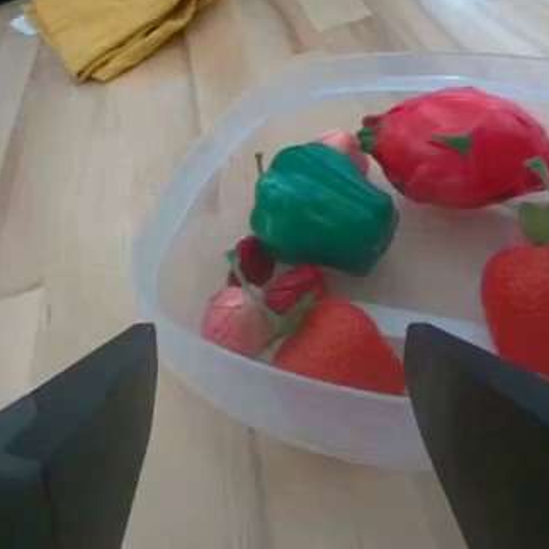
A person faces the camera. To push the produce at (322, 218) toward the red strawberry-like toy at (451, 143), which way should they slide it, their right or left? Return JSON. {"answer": "left"}
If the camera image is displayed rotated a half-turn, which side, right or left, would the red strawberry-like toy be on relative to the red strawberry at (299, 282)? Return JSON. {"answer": "left"}
